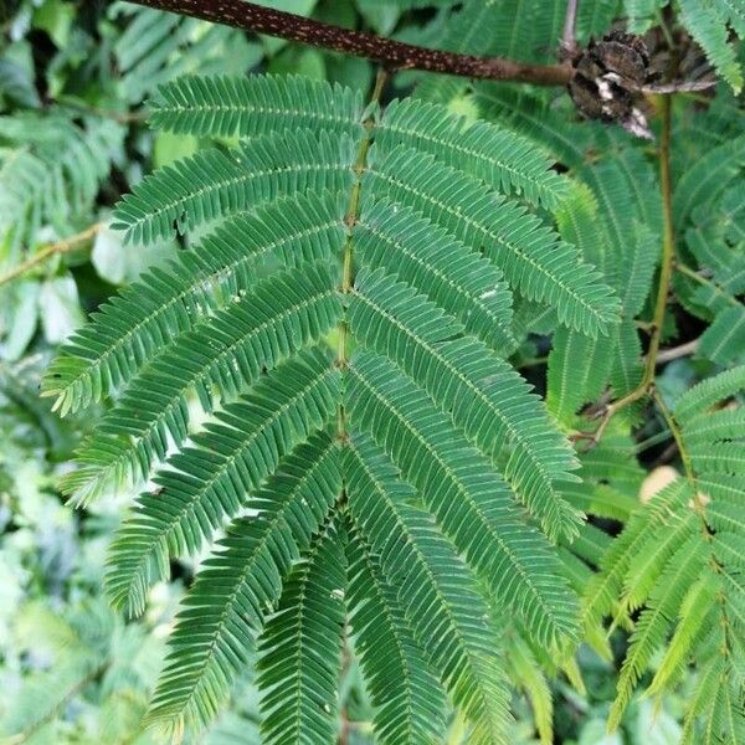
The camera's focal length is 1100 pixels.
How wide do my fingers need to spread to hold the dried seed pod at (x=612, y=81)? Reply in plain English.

roughly 1.9 centimeters

